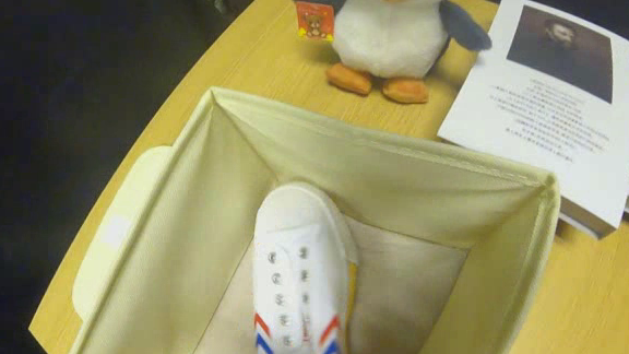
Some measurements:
### How far does the toy penguin at <393, 9> lie from the point of view of this shot in inches? Just the number.
10.7

### In this picture, how far from the camera is the open box at <437, 151> in inches? Just the number.
6.7

### In this photo, does point <482, 14> lie less than 25 in from the point the shot was taken from? Yes or no?
yes

